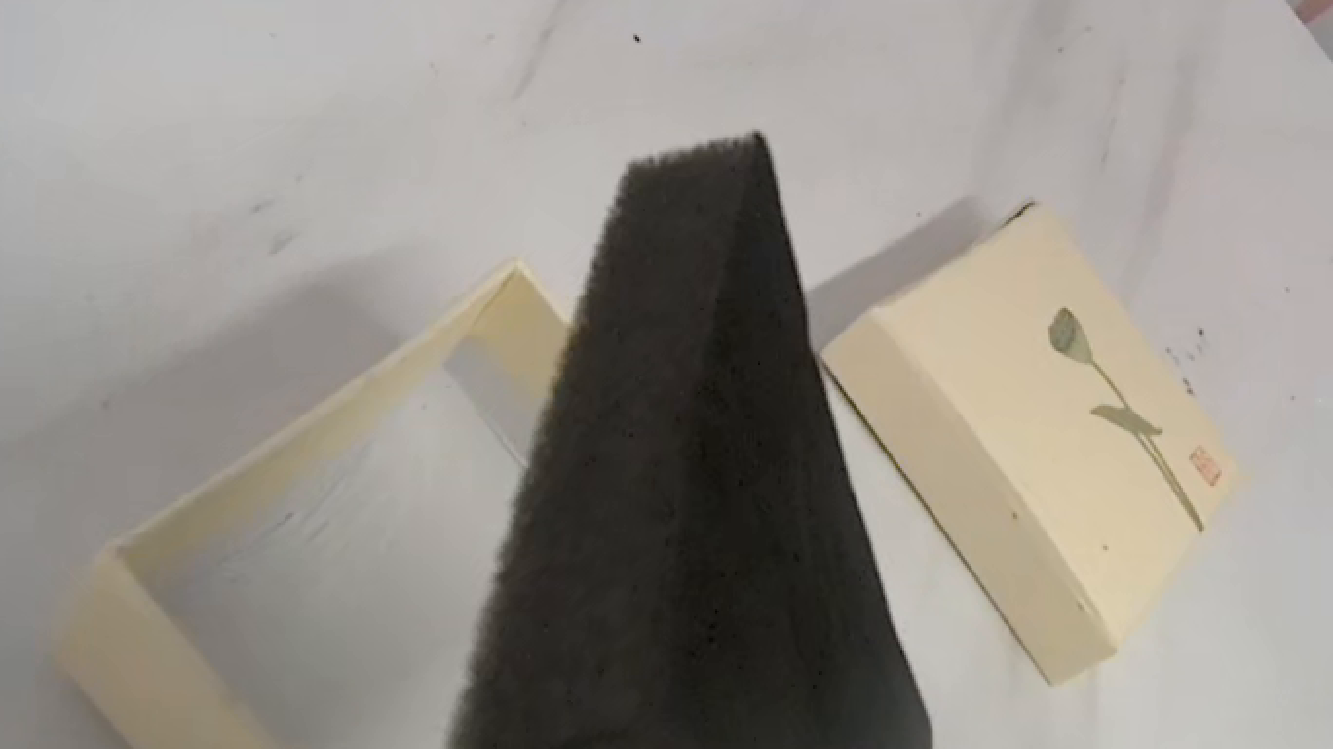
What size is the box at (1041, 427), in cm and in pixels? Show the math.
True span ≈ 8.5 cm
Opposite edges: (934, 276), (1159, 595)
Apparent span = √((1159 − 934)² + (595 − 276)²) = 390 px
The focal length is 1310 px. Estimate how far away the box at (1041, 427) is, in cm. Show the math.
Depth = focal length × true span / apparent span = 1310 × 8.5 / 390 = 28.6 cm
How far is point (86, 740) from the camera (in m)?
0.181
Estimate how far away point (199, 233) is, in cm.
23.1
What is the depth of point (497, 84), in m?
0.293
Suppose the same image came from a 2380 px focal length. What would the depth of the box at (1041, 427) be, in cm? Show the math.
Depth = focal length × true span / apparent span = 2380 × 8.5 / 390 = 51.9 cm
